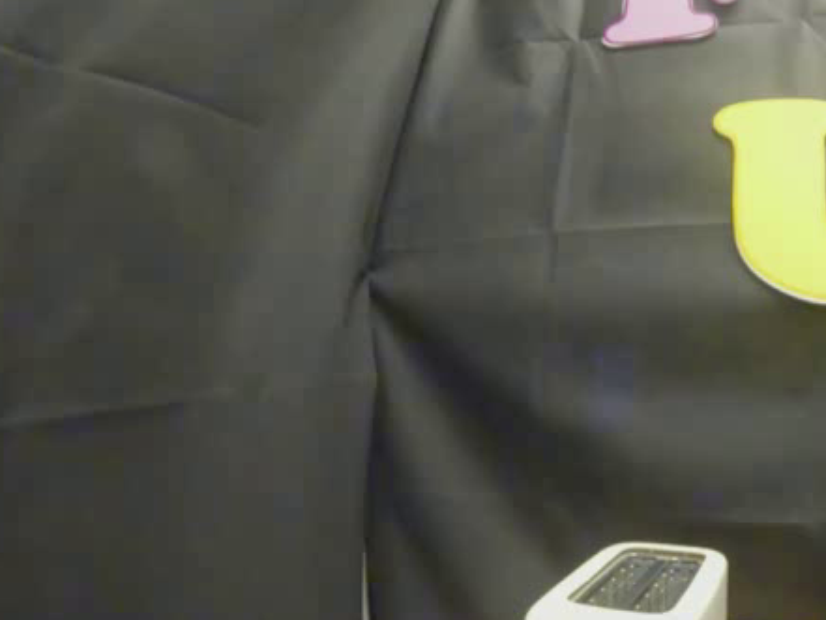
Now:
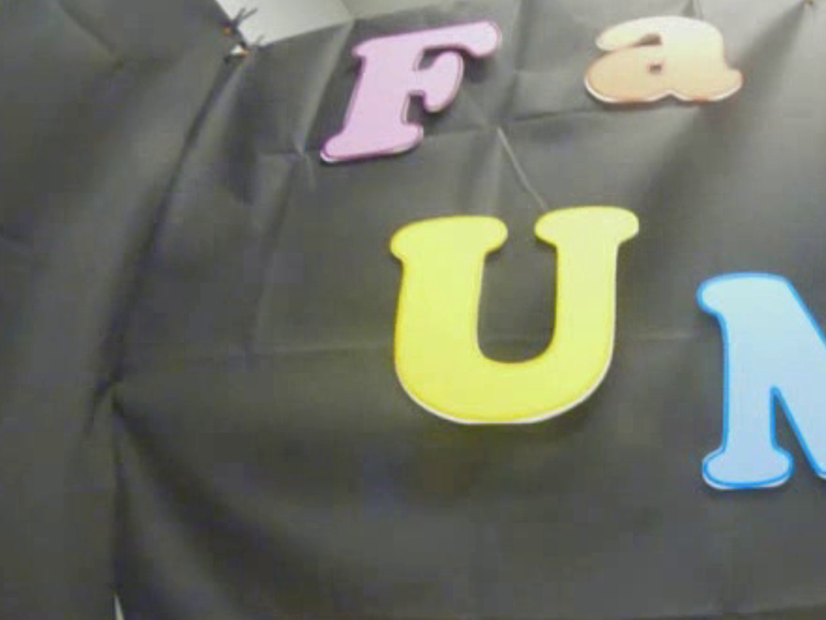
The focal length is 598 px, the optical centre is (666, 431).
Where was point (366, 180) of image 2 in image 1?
[661, 65]
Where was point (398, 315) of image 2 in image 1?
[733, 192]
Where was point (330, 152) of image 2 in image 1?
[613, 38]
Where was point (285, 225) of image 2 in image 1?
[573, 107]
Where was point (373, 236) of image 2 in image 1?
[685, 117]
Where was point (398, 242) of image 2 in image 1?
[721, 120]
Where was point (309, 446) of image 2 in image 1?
[632, 333]
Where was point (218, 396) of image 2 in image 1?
[509, 281]
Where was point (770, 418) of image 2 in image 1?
out of view
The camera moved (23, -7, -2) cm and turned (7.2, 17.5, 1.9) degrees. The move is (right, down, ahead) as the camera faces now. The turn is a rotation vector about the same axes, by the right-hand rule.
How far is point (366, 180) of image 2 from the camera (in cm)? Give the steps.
Same point in image 1: (661, 65)
Lens distortion: too large to triangulate
Depth ≈ 79.0 cm
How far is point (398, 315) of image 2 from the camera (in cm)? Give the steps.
Same point in image 1: (733, 192)
Lens distortion: too large to triangulate
Depth ≈ 76.3 cm
